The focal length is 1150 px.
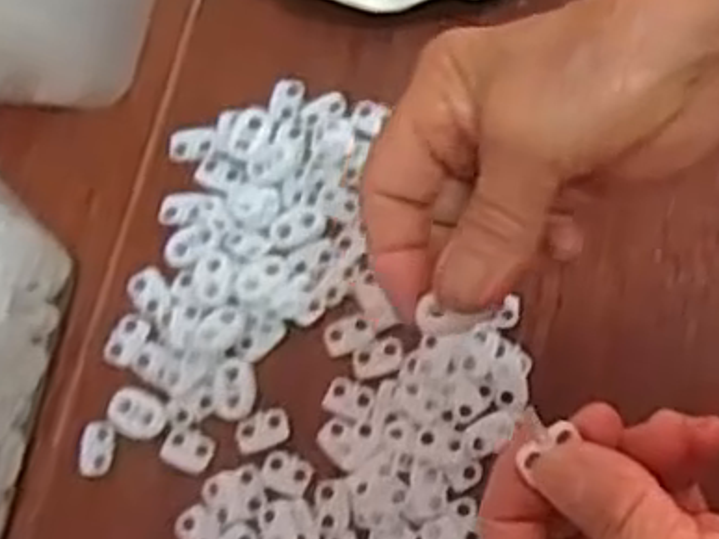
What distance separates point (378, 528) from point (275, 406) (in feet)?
0.202

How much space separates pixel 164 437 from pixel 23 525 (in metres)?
0.059

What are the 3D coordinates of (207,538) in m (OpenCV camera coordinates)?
(-0.051, 0.096, 0.452)

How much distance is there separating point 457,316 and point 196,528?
16.7cm

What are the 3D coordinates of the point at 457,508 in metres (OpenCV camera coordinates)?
(0.037, 0.086, 0.430)

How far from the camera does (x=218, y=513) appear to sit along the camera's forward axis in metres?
0.454

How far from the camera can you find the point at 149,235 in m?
0.494

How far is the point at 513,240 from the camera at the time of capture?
1.078 feet

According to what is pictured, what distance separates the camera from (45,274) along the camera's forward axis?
18.84 inches

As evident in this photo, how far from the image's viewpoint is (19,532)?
1.562 feet

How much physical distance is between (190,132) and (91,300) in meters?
0.076

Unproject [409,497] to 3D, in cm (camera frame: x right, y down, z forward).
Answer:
(2.0, 8.2, 43.4)

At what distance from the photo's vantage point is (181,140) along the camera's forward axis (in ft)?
1.646

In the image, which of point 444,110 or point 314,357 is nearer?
point 444,110

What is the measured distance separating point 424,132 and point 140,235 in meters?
0.189

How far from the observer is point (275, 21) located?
0.507 meters

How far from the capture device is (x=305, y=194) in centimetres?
47.8

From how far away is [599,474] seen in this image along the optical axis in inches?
11.64

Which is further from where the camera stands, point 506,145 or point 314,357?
point 314,357

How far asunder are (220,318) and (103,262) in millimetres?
59

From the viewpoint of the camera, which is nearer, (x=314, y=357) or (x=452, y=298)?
(x=452, y=298)
